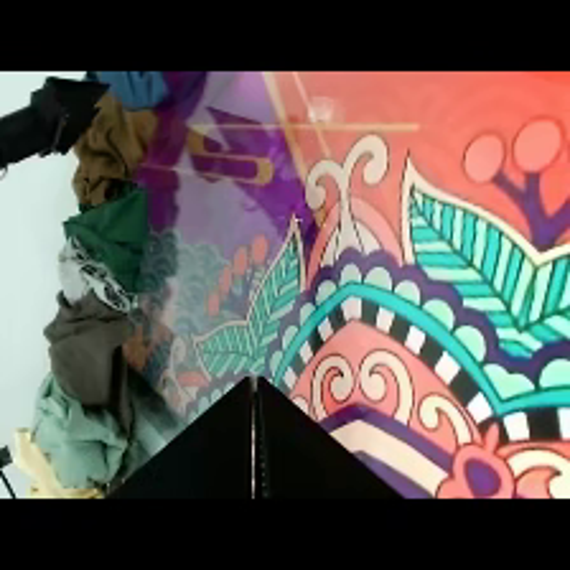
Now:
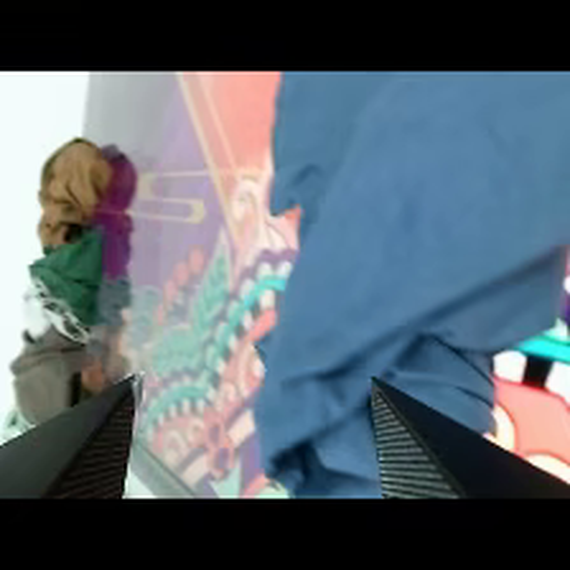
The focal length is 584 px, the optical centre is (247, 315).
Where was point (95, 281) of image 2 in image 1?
[139, 244]
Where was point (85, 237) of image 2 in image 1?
[128, 195]
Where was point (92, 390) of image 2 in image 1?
[134, 365]
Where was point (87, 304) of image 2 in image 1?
[131, 269]
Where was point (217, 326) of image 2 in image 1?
[285, 331]
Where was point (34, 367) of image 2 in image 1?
[71, 336]
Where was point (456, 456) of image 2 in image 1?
on the gripper
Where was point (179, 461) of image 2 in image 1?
hidden
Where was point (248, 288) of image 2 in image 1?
[326, 291]
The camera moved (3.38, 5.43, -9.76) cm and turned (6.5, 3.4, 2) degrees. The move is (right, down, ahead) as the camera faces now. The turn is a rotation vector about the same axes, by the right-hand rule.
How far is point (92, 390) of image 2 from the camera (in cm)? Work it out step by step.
In image 1: (134, 365)
Lens distortion: small
With the camera's turn undone = (134, 365) rotated by (-6.5, -3.4, -2) degrees = (98, 439)
Shift in y = 439 - 390 = 49 px
Pixels from centre = 439 - 315 = 124 px
Depth = (focal length * move down - pixels from centre * move ahead) / shift = (584 * 5.43 - 124 * (-9.76)) / 49 = (3171.12 - (-1210.24)) / 49 = 4381.36 / 49 = 89.4 cm
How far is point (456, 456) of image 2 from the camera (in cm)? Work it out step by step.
In image 1: it moves with the camera, so can't triangulate
Depth by eye ≈ 13.9 cm
